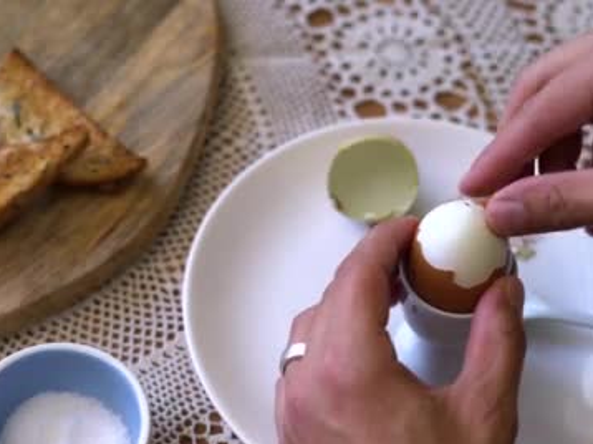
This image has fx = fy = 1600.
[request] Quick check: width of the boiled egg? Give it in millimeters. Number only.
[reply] 45
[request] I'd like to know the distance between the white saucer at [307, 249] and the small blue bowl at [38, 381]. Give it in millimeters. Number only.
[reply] 138
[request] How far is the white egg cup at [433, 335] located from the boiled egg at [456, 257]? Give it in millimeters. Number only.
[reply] 52
